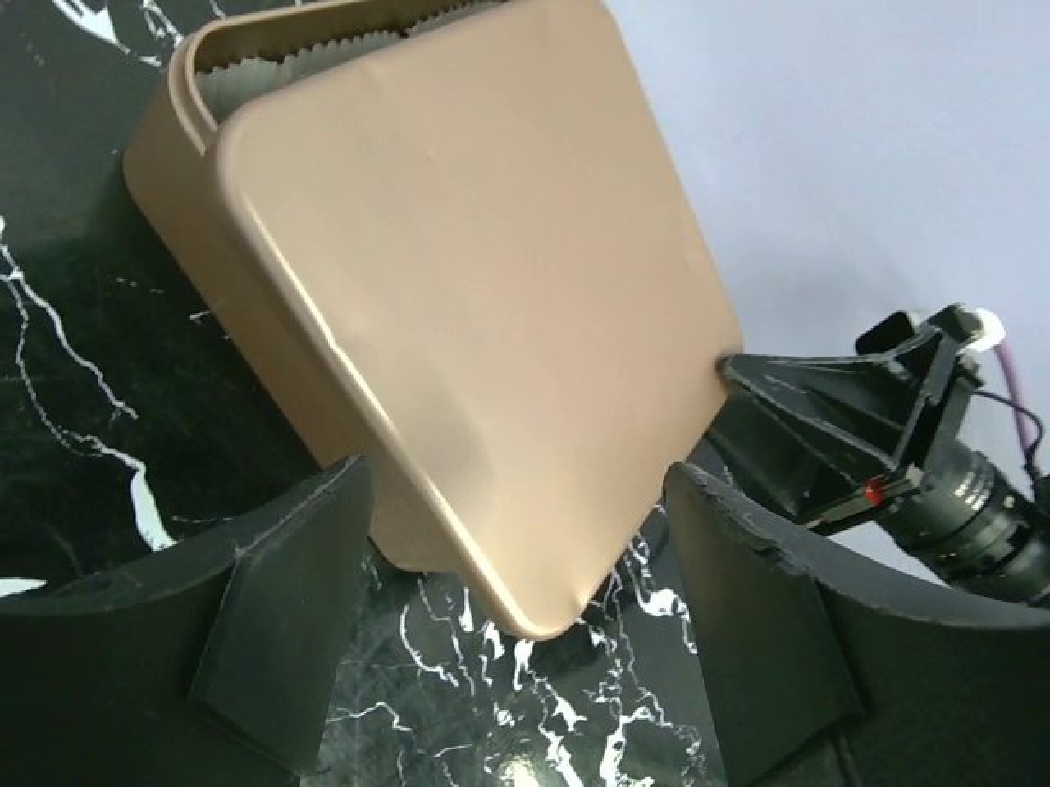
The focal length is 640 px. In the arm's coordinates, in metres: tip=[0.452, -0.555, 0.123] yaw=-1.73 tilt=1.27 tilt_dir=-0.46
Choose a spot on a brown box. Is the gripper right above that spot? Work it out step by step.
Brown box: pixel (438, 236)
Going straight down, the gripper lands at: (418, 498)
Gap right in the picture ~ -0.004 m
Gap up in the picture ~ 0.076 m
Picture right, in the arm's axes = (cos(yaw), sin(yaw)) = (cos(-1.73), sin(-1.73)) = (-0.159, -0.987)
Picture up, in the arm's axes = (-sin(yaw), cos(yaw)) = (0.987, -0.159)
Move = gap right * picture right + gap up * picture up = -0.004 * (-0.159, -0.987) + 0.076 * (0.987, -0.159) = (0.076, -0.008) m
Target = tip + move = (0.452, -0.555) + (0.076, -0.008) = (0.528, -0.563) m
Length of the move = sqrt(0.076**2 + (-0.008)**2) = 0.076 m
Lined up (within 0.02 m)? 0.076 >= 0.02, so no
